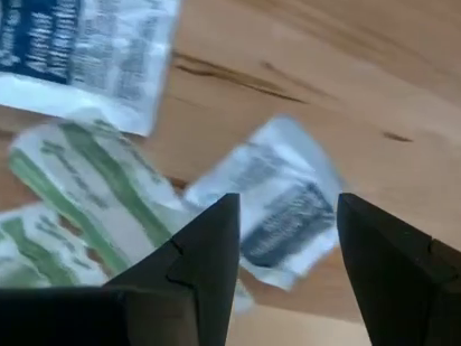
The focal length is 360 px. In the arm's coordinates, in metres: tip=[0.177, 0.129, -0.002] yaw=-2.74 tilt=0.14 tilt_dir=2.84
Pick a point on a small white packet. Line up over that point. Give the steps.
Small white packet: at (279, 170)
Spot straight below the gripper: (290, 192)
Gap right in the picture ≈ -0.003 m
Gap up in the picture ≈ 0.008 m
Picture right, in the arm's axes = (cos(yaw), sin(yaw)) = (cos(-2.74), sin(-2.74)) = (-0.920, -0.391)
Picture up, in the arm's axes = (-sin(yaw), cos(yaw)) = (0.391, -0.920)
Move = gap right × picture right + gap up × picture up = -0.003 × (-0.920, -0.391) + 0.008 × (0.391, -0.920) = (0.006, -0.006) m
Goal = tip + move = (0.177, 0.129) + (0.006, -0.006) = (0.183, 0.123) m
Length of the move = √(0.006² + (-0.006)²) = 0.008 m
Lined up before the move (within 0.02 m)? 0.008 < 0.02, so yes
